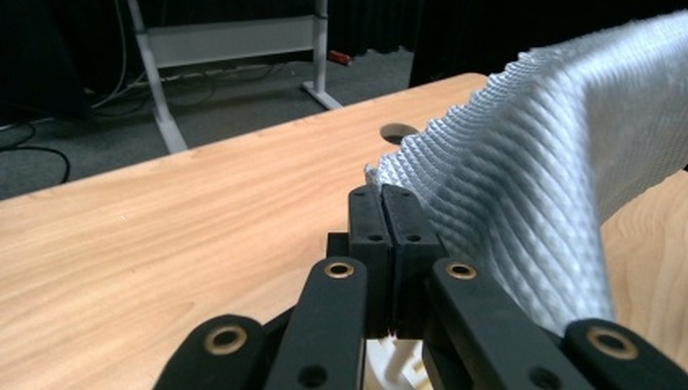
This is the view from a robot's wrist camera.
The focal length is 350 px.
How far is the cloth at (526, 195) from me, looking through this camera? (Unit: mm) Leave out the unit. 96
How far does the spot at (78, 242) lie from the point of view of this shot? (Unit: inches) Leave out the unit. 10.4
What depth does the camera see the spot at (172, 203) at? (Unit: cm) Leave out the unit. 30.3
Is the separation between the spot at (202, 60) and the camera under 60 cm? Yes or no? No.
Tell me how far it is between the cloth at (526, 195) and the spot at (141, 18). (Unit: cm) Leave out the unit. 147.7
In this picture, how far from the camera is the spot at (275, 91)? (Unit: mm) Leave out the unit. 1782
